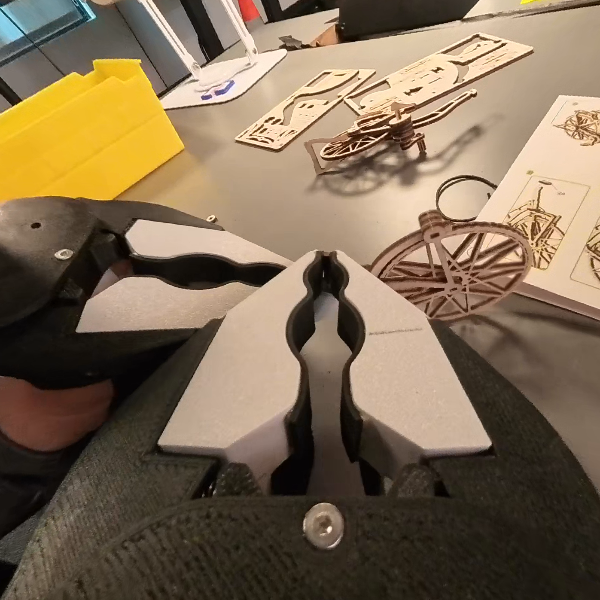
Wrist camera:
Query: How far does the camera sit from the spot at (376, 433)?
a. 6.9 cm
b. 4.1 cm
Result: a.
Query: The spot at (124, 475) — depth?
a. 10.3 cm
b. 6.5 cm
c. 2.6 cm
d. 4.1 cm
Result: b.
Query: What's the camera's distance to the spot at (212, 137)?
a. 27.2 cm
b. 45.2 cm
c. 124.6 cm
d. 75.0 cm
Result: b.
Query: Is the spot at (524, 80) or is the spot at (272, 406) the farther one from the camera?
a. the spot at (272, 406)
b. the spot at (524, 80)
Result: b.
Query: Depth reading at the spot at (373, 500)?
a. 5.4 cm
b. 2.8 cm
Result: a.
